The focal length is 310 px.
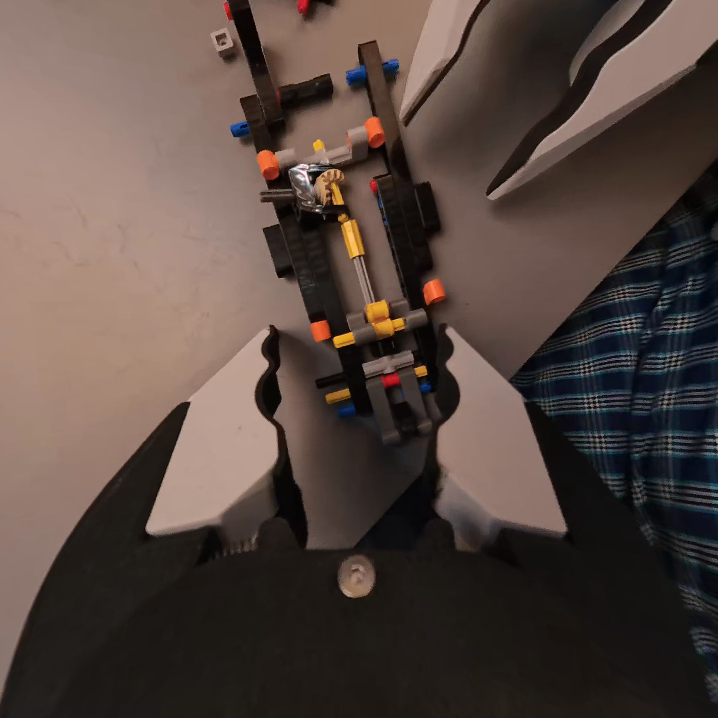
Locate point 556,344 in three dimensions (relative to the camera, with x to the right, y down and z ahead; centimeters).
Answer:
(11.9, -0.9, 18.6)

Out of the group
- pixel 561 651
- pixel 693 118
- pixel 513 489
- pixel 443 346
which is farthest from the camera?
pixel 693 118

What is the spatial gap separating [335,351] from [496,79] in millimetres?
149

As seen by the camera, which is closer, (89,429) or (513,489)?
(513,489)

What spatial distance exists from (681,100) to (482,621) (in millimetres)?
234

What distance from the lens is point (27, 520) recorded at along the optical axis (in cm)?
15.7

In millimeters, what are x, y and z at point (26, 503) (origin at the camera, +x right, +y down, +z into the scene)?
(-167, 72, 156)

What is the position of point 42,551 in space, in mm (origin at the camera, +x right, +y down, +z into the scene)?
(-161, 98, 158)

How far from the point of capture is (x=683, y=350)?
0.464ft

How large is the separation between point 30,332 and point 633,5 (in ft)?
0.923

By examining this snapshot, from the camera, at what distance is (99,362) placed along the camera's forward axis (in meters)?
0.152

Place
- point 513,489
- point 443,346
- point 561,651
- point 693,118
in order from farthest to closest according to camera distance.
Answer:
point 693,118 > point 443,346 > point 513,489 > point 561,651

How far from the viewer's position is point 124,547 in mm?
56

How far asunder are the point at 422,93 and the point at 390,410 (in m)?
0.126

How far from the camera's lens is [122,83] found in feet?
0.467

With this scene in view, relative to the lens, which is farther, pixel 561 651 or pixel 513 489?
pixel 513 489

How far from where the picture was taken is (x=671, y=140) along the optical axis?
0.149 m

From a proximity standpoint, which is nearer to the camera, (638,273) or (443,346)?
(443,346)

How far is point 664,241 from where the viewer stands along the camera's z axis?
164 millimetres

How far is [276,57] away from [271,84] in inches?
0.79

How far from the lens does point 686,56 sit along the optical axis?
0.092 metres

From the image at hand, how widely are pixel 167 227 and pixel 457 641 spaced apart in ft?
0.589

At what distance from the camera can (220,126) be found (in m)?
0.145
